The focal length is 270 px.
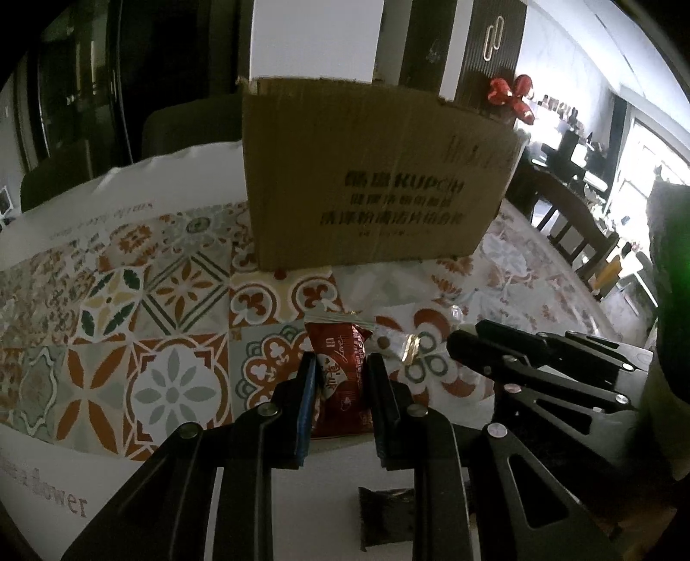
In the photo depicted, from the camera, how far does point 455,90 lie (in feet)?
5.551

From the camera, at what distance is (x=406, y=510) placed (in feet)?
0.351

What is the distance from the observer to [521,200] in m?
0.531

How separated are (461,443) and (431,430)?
12 millimetres

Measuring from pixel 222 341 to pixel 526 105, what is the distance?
2.841 meters

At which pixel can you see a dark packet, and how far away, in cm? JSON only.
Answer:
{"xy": [383, 518], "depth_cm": 10.4}

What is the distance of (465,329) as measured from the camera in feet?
0.509

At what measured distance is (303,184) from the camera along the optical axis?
0.166 metres

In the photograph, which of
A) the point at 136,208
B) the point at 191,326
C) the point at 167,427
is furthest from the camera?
the point at 136,208

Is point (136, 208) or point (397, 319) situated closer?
point (397, 319)

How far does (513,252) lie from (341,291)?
0.245m

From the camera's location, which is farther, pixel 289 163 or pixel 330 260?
pixel 330 260

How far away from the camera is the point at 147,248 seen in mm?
234

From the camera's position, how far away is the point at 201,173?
0.360 metres

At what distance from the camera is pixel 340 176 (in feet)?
0.548

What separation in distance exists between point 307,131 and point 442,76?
2760mm

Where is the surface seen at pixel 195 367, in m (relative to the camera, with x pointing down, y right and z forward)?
(0.052, -0.103, 0.161)

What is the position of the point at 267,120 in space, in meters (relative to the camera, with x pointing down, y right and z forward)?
(-0.100, -0.043, 0.125)

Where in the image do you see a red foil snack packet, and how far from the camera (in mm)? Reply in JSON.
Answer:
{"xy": [340, 380], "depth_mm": 109}
